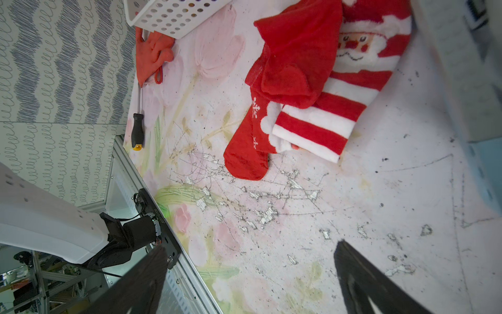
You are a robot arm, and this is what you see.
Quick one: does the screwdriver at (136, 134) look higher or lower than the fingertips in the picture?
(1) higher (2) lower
(1) higher
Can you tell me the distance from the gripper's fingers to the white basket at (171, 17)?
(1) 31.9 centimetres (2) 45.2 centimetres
(1) 31.9 centimetres
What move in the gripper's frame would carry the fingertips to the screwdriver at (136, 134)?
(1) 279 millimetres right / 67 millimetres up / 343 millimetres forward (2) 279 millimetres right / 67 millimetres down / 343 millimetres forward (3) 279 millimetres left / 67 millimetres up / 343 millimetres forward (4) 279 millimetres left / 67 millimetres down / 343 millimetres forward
(4) 279 millimetres left / 67 millimetres down / 343 millimetres forward
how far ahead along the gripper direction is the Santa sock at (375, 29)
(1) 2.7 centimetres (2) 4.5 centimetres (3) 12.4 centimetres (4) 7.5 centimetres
(3) 12.4 centimetres
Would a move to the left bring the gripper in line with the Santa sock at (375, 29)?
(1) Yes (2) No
(2) No
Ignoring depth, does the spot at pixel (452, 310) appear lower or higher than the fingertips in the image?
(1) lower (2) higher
(1) lower
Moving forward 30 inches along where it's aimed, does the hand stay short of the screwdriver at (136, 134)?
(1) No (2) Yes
(1) No
